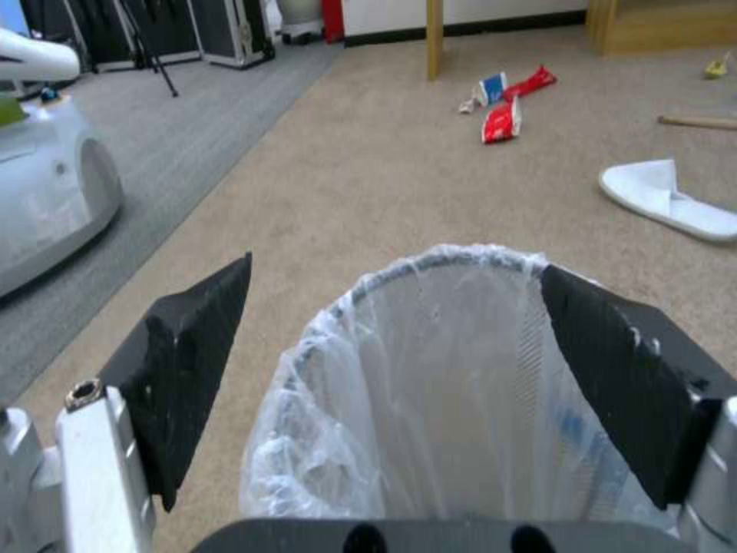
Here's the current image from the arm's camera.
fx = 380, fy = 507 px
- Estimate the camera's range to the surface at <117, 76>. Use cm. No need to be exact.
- 251 cm
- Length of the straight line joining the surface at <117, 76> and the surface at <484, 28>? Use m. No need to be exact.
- 2.38 m
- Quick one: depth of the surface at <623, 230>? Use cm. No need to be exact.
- 72 cm
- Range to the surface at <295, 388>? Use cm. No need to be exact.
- 23 cm
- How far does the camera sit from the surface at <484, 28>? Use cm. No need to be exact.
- 191 cm
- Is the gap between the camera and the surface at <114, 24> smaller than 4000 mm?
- Yes
